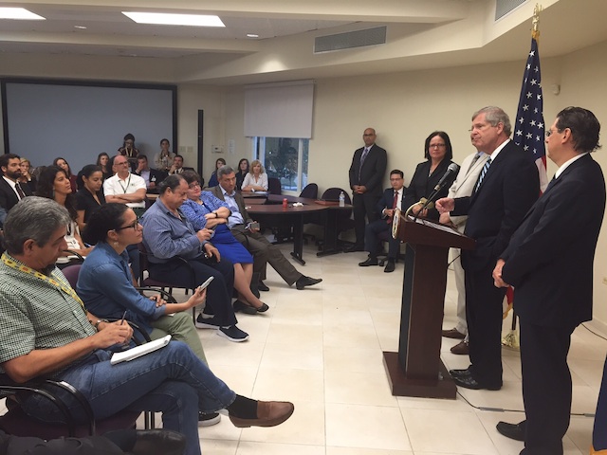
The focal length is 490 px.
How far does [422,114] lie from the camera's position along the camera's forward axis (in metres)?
6.67

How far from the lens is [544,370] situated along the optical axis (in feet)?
7.20

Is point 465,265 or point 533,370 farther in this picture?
point 465,265

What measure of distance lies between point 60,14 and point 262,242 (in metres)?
4.26

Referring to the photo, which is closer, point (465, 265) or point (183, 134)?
point (465, 265)

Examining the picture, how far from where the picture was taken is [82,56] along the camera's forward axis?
949cm

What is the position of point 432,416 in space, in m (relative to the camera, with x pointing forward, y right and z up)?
(2.72, 0.73, -1.06)

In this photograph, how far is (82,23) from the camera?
6.77 meters

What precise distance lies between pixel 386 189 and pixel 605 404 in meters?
4.97

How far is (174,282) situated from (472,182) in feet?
7.46

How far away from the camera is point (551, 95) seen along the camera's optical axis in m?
5.30

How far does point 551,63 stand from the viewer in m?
5.24

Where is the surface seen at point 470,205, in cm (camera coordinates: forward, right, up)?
(297, 103, 14)

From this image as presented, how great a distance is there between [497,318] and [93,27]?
22.5ft

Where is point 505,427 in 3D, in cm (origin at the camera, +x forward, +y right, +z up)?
(257, 107, -106)

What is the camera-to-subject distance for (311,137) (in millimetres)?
8164

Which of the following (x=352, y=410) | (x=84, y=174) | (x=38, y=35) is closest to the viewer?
(x=352, y=410)

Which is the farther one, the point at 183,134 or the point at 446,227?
the point at 183,134

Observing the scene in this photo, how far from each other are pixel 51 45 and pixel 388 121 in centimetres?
602

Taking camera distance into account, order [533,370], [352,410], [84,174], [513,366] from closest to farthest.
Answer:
[533,370], [352,410], [513,366], [84,174]

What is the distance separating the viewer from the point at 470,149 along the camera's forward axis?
242 inches

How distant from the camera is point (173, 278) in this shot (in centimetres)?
365

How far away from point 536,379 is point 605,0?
8.45 ft
